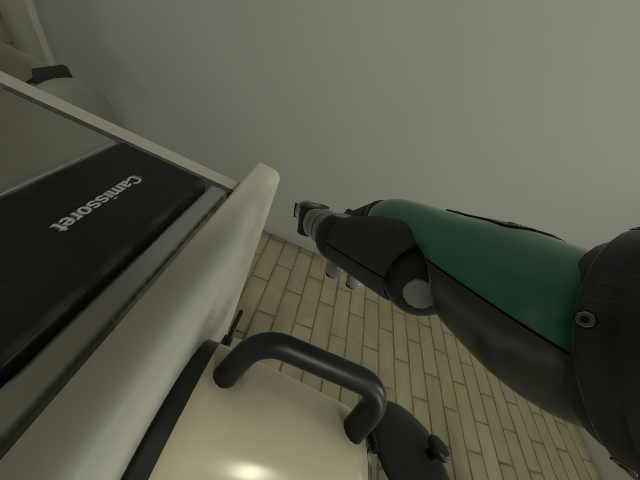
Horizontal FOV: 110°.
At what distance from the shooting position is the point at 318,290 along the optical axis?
3.066 ft

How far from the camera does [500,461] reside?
0.799 m

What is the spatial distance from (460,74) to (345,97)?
27.1cm

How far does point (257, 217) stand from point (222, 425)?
0.583 feet

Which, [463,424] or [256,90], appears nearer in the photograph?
[256,90]

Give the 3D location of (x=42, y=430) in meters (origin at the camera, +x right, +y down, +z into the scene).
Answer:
(-0.112, 0.077, 0.091)

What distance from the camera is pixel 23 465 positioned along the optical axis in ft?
0.278

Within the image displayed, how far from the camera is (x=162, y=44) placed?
0.599 metres

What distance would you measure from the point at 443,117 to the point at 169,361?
731mm

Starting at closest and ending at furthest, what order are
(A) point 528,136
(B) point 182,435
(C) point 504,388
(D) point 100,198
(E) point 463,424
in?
(B) point 182,435 < (D) point 100,198 < (A) point 528,136 < (E) point 463,424 < (C) point 504,388

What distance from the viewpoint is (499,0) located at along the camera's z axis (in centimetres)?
44.1

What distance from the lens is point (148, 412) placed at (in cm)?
14.4

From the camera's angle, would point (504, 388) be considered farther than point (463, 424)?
Yes

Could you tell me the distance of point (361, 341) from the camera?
2.853ft

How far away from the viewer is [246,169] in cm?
81.4

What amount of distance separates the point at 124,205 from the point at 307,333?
71.5 cm

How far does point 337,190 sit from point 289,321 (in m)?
0.497

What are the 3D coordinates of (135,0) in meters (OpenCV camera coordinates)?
(-0.447, -0.581, 0.547)

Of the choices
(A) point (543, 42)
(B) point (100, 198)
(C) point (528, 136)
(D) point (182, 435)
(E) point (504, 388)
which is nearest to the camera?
(D) point (182, 435)

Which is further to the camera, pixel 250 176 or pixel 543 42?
pixel 543 42

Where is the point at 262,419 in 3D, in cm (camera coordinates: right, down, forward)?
(-4.9, 15.4, 19.4)

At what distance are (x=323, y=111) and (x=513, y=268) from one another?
684mm

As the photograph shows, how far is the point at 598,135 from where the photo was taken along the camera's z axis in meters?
0.555
